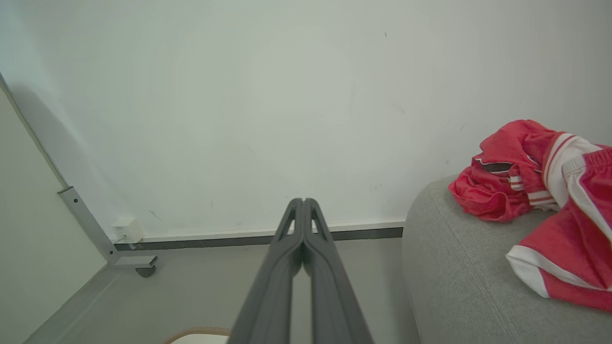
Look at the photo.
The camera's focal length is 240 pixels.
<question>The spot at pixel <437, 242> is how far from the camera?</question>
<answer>The distance between the lens and the spot at pixel <437, 242> is 34.0 centimeters.</answer>
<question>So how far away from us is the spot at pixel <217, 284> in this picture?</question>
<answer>The spot at pixel <217, 284> lies at roughly 76.8 centimeters from the camera.</answer>
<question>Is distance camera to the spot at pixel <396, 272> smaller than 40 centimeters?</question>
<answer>no</answer>
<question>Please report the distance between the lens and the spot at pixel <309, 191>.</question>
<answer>Relative to the camera, the spot at pixel <309, 191> sits at a depth of 75.0 centimeters.</answer>
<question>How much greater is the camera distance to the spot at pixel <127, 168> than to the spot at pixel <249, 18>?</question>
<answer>The camera's distance to the spot at pixel <127, 168> is greater than its distance to the spot at pixel <249, 18> by 27.0 centimeters.</answer>
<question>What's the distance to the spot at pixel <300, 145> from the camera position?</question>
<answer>In this image, the depth of the spot at pixel <300, 145> is roughly 67.9 centimeters.</answer>
